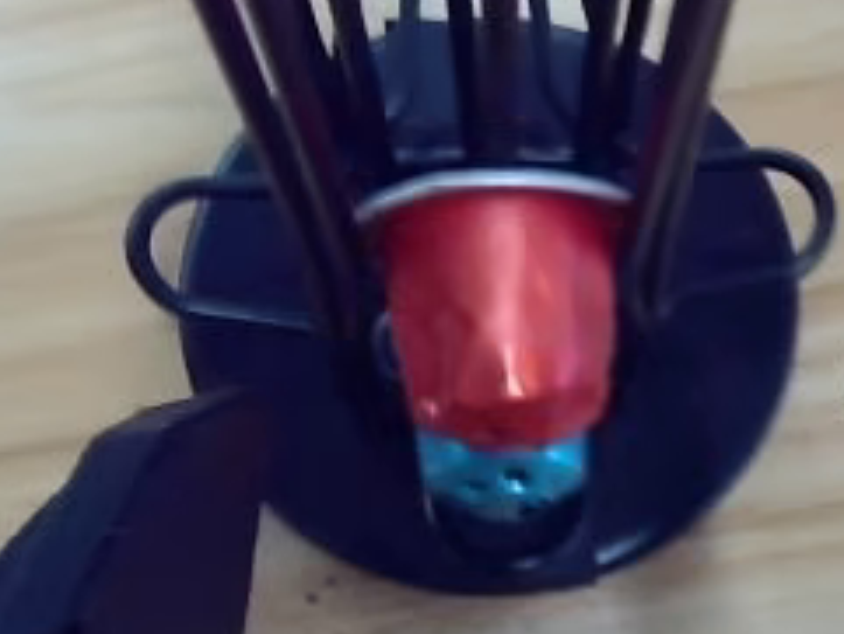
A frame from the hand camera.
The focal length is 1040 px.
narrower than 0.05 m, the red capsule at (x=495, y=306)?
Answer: Yes
